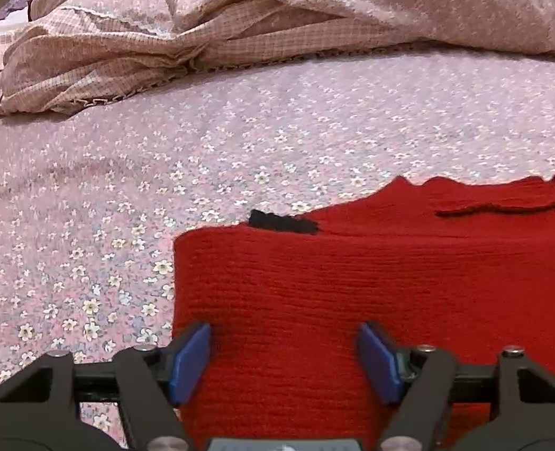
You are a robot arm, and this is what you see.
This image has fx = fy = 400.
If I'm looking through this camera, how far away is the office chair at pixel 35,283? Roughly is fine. office chair not visible
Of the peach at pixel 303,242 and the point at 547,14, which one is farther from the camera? no peach visible
Estimate the camera's range to the pink floral bedsheet at pixel 75,201. Roughly is fine. approximately 30 cm
